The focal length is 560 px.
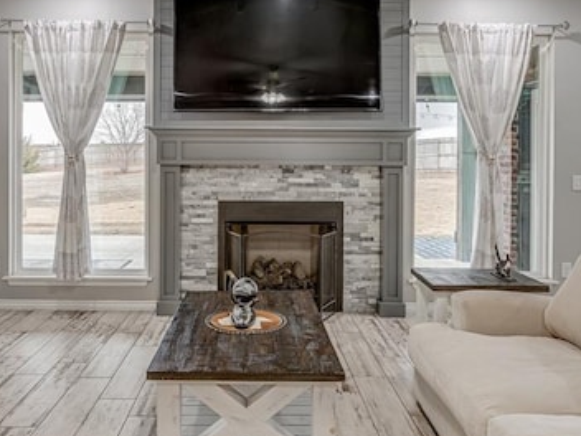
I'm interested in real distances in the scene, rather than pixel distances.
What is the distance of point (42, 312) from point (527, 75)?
459cm

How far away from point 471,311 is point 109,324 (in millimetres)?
2772

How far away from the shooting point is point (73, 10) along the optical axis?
4486mm

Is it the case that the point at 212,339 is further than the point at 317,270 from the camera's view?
No

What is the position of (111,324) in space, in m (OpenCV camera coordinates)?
(-1.37, 0.80, 4.35)

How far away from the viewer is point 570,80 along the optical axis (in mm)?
4670

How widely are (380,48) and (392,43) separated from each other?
118 mm

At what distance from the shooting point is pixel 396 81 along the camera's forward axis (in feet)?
15.0

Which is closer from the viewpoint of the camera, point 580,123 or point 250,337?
point 250,337

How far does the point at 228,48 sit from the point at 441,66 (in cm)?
184

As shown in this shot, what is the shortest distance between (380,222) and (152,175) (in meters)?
1.94

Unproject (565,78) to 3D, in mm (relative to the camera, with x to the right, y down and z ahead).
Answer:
(2301, -1176, 4668)

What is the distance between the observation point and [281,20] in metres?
4.46

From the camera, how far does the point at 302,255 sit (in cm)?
479

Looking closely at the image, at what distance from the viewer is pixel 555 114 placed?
470 cm

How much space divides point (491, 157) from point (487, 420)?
318 cm

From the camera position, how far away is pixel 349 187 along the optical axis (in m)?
4.67

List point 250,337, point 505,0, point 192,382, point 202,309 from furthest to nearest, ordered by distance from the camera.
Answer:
point 505,0
point 202,309
point 250,337
point 192,382

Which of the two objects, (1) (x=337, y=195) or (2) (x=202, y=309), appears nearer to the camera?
(2) (x=202, y=309)

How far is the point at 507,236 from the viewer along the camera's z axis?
4968mm

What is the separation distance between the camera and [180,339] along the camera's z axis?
2.51 metres

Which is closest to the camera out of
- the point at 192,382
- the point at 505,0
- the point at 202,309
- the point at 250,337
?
the point at 192,382

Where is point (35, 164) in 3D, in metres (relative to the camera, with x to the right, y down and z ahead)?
(-2.16, -0.46, 4.69)
